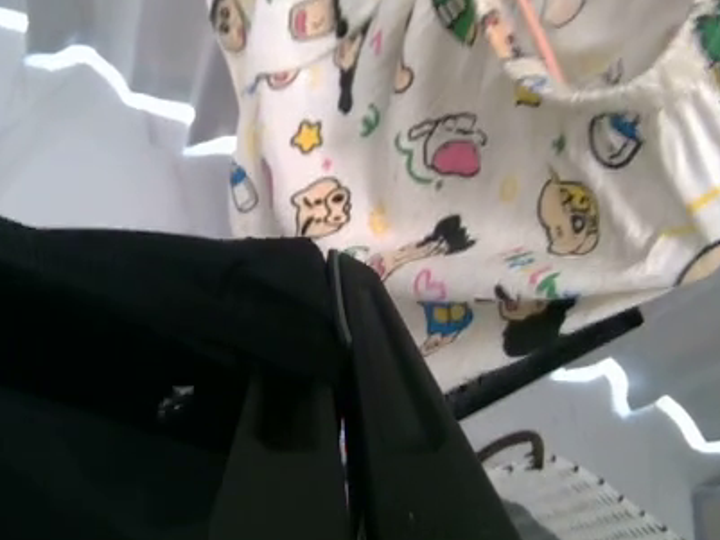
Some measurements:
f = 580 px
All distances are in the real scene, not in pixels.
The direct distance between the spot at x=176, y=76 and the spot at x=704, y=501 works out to 1.52 m.
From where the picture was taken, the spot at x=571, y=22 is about 0.27 m away.
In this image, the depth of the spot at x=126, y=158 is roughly 1.21 m.
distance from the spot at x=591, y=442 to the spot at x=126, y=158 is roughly 1.22 m
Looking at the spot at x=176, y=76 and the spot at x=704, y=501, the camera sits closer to the spot at x=176, y=76.
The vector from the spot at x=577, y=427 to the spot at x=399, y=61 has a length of 1.25 m.
